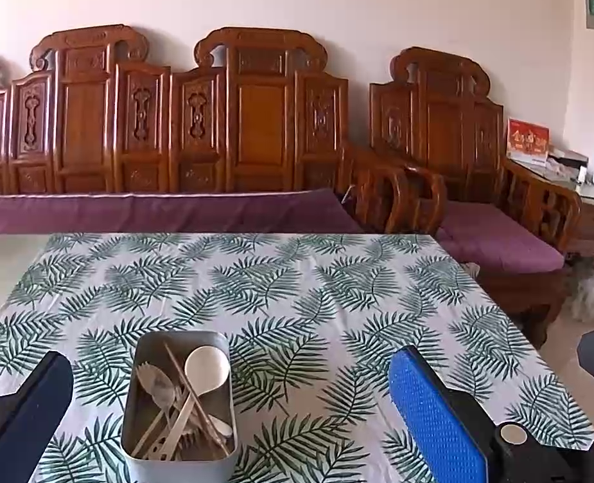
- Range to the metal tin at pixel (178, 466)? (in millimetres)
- Estimated at 326 mm.
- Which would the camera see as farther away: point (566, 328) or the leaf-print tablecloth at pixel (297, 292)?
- Point (566, 328) is further.
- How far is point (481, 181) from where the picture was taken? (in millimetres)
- Its depth is about 1671 mm.
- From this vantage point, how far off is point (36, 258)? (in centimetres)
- 70.6 cm or so.
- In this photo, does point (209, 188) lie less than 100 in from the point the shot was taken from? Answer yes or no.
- yes
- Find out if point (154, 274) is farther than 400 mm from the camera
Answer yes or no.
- yes
